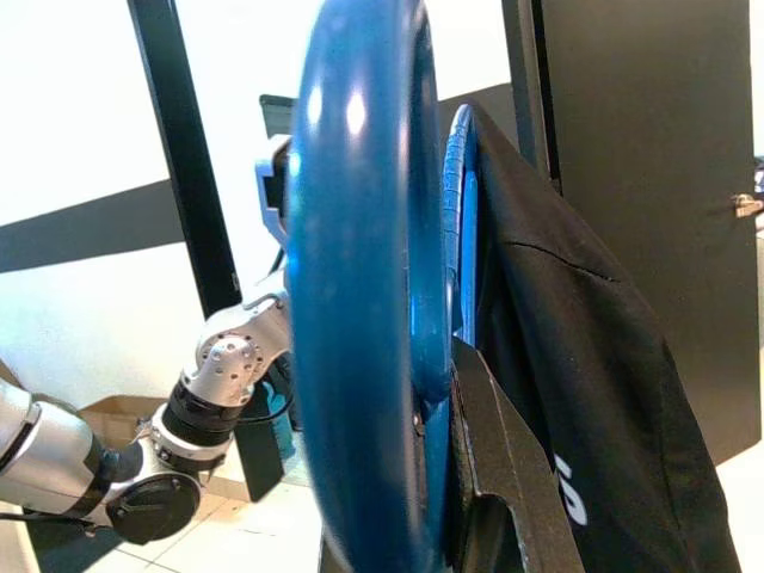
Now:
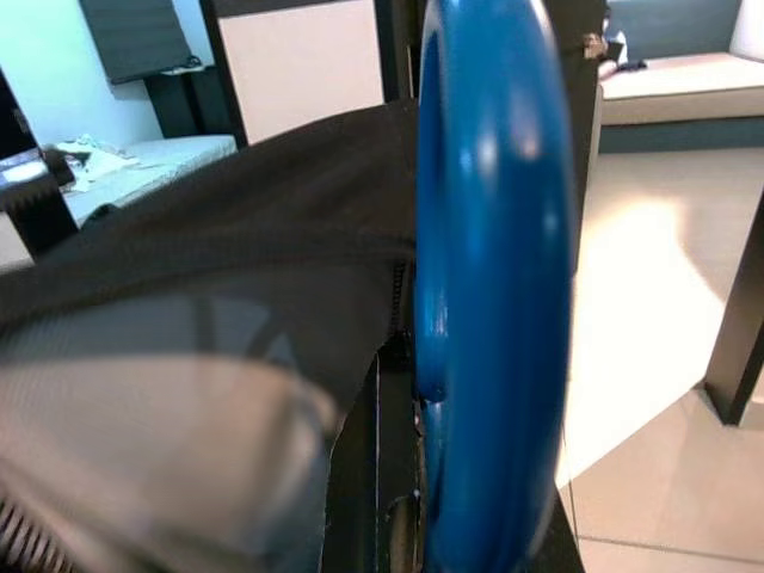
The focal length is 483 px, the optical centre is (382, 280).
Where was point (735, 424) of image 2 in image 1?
out of view
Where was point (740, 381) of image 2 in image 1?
out of view
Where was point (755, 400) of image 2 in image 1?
out of view
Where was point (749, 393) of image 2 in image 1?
out of view
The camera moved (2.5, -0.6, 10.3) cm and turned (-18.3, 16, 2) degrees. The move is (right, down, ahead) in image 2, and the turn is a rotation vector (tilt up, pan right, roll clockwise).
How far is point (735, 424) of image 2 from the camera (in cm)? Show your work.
Match in image 1: out of view, so can't triangulate
Depth ~ 102.6 cm
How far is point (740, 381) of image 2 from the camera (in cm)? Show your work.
Match in image 1: out of view, so can't triangulate
Depth ~ 99.9 cm
